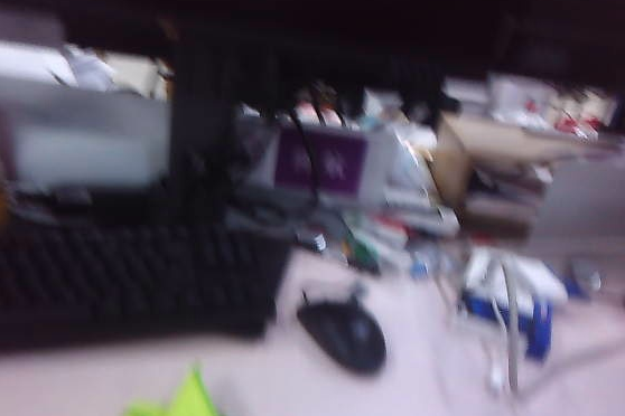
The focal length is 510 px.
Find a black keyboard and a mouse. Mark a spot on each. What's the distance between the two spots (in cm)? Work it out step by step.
Black keyboard: at (36, 286), depth ≈ 46.6 cm
Mouse: at (345, 330), depth ≈ 48.4 cm
Offset in the image plane ≈ 28.8 cm
Depth offset = 48.4 − 46.6 = 1.8 cm
Total distance = √(offset in the image plane² + depth offset²) = √(28.8² + 1.8²) = 28.9 cm
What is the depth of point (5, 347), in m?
0.452
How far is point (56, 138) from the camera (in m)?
0.672
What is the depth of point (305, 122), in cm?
62.0
